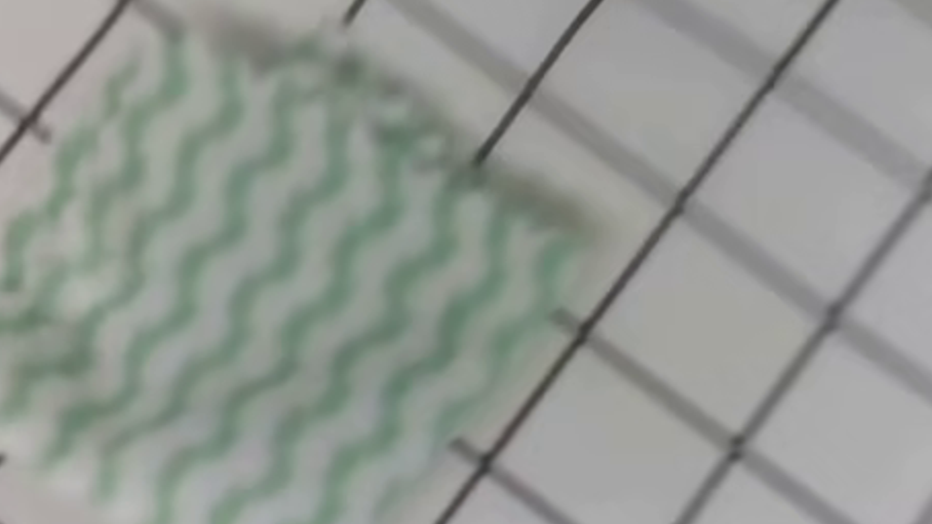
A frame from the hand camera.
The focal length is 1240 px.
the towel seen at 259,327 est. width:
12.3 centimeters
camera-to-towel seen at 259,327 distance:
29.9 centimeters
